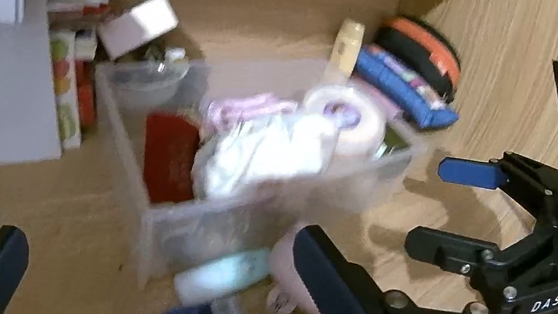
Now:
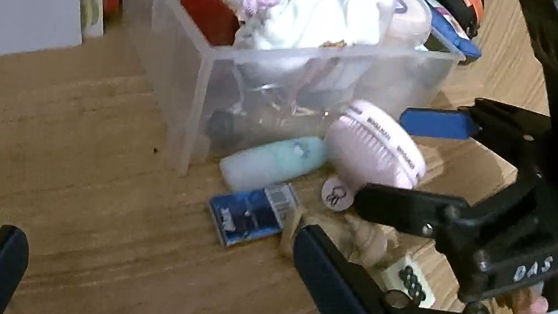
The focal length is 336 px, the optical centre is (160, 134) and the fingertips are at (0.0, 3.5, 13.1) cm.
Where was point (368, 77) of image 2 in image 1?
[314, 196]
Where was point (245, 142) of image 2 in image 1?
[197, 259]
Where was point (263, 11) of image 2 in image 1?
[219, 137]
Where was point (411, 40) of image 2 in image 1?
[359, 156]
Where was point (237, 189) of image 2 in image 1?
[187, 302]
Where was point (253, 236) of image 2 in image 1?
out of view
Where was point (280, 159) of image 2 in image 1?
[227, 274]
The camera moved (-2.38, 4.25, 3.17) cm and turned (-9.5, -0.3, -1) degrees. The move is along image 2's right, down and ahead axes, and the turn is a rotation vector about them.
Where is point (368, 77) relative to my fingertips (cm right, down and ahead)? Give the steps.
Same point in image 1: (314, 196)
Lens distortion: too large to triangulate
Estimated depth ~ 17.1 cm
Right of the camera ~ 12.4 cm
Down from the camera ~ -3.4 cm
From the fingertips = (right, down, depth) - fingertips = (12.4, -3.4, 17.1) - (0.0, 3.5, 13.1) = (12.4, -6.9, 4.0) cm
Between the fingers? no
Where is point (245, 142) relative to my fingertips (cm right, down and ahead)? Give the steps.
Same point in image 1: (197, 259)
Lens distortion: too large to triangulate
Estimated depth ~ 18.5 cm
Right of the camera = (x - centre x) * depth / focal length = (245 - 160) * 18.5 / 336 = 4.7 cm
Down from the camera = (y - centre y) * depth / focal length = (142 - 134) * 18.5 / 336 = 0.4 cm
From the fingertips = (right, down, depth) - fingertips = (4.7, 0.4, 18.5) - (0.0, 3.5, 13.1) = (4.7, -3.1, 5.4) cm
Between the fingers? no
